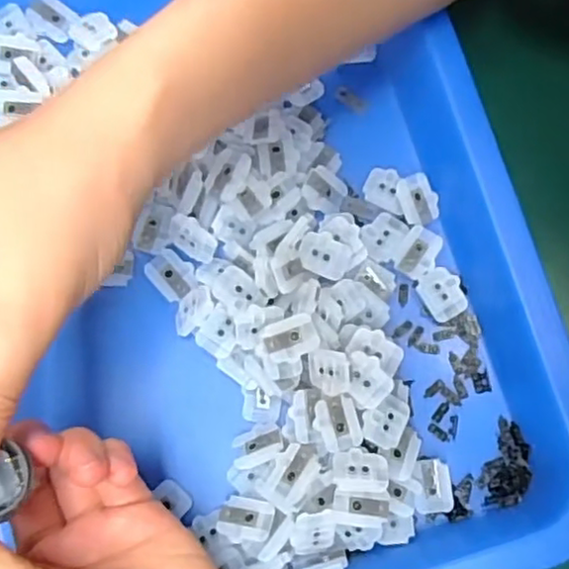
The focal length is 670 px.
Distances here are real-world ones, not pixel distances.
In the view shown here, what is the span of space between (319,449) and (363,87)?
0.17 m

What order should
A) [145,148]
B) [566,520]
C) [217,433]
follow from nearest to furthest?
[145,148] < [566,520] < [217,433]

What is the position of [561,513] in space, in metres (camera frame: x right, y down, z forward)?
(0.103, 0.085, 0.236)

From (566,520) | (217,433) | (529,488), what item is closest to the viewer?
(566,520)

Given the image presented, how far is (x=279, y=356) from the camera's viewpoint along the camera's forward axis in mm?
258

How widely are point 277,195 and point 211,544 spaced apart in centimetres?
14.3

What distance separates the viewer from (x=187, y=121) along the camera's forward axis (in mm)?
215

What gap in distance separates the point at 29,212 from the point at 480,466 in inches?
7.62

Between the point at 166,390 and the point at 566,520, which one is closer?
the point at 566,520

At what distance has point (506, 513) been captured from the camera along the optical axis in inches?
10.16

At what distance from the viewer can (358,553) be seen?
25.4 cm

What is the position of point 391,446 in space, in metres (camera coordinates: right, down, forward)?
(0.043, 0.065, 0.260)

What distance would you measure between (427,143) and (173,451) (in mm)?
175

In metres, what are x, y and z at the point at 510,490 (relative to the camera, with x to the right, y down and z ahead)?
(0.091, 0.084, 0.260)

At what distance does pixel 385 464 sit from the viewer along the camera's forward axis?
255 millimetres

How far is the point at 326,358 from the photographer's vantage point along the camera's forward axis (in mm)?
258

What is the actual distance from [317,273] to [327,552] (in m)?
0.11

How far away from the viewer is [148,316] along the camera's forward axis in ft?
0.98

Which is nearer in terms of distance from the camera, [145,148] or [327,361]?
[145,148]

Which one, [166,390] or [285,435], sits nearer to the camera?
[285,435]

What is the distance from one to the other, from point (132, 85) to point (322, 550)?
17.9cm

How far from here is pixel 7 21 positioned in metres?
0.31

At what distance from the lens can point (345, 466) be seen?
0.25m
